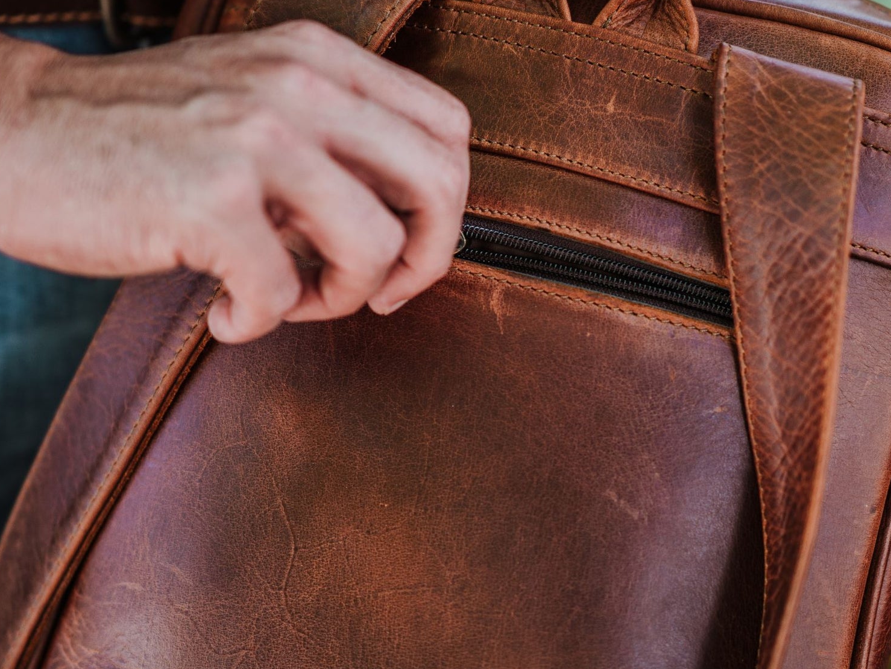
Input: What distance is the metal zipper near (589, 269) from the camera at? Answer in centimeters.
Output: 44.8 centimeters
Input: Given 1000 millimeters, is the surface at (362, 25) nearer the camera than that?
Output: yes
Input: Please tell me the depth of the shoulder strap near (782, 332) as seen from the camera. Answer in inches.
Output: 16.5 inches
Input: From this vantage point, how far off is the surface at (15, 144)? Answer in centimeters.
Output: 38.2 centimeters
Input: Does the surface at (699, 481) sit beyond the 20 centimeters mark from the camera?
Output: yes
